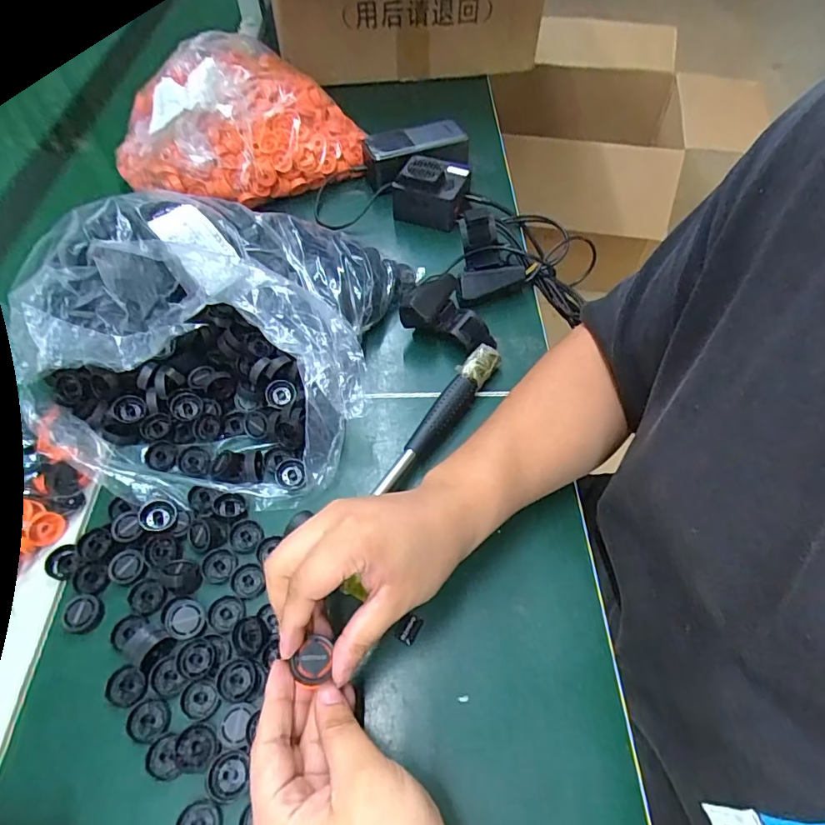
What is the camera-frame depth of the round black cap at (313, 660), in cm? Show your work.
Edges: (311, 634), (311, 687)
Actual size across the view ≈ 3.0 cm
Size in the image = 687 − 634 = 53 px
Focal length ≈ 510 px
Distance from the camera = focal length × actual size ÷ size in the image = 510 × 3.0 ÷ 53 = 28.9 cm
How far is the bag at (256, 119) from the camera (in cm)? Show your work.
Edges: (115, 152), (363, 152)
Actual size across the view ≈ 31.5 cm
Size in the image = 363 − 115 = 248 px
Distance from the camera = focal length × actual size ÷ size in the image = 510 × 31.5 ÷ 248 = 64.8 cm
